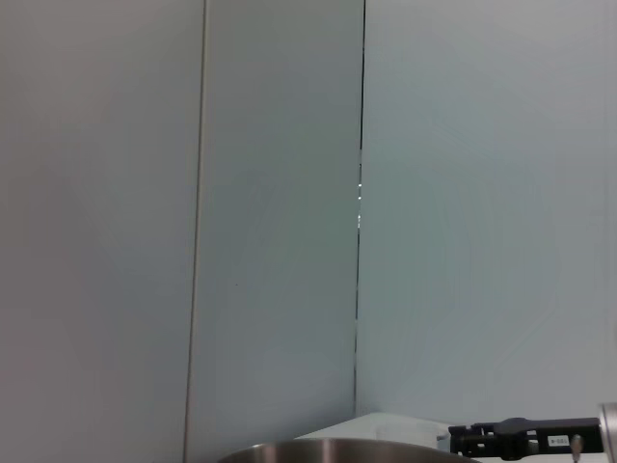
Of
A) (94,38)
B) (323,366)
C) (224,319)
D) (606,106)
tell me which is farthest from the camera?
(323,366)

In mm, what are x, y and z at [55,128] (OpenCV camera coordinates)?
(-223, -95, 536)

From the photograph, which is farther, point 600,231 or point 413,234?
point 413,234

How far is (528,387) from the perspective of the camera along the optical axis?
83.5cm

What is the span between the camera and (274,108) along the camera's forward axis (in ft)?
2.66

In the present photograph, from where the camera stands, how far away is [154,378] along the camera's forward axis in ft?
2.07

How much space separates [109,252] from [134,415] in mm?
171

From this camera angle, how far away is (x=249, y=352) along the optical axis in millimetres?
762

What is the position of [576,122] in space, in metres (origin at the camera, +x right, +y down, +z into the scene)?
(0.380, -0.156, 0.824)

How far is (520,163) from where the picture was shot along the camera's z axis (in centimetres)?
86.3

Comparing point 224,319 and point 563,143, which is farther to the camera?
point 563,143

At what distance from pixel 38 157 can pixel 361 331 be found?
622 mm

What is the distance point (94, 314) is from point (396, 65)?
662 millimetres

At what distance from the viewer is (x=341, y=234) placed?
95.9 centimetres

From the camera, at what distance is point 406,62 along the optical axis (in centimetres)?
98.2

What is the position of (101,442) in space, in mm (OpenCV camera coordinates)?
(-195, 203, 576)

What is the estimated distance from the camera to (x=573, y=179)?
821 millimetres

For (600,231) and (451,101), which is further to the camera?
(451,101)

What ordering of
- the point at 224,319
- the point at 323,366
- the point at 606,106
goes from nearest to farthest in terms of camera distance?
the point at 224,319
the point at 606,106
the point at 323,366

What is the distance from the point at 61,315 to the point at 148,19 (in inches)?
12.54

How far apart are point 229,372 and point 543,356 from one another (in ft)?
1.43

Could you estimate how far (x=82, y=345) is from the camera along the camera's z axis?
0.56m

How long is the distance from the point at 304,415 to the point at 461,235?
0.36 metres
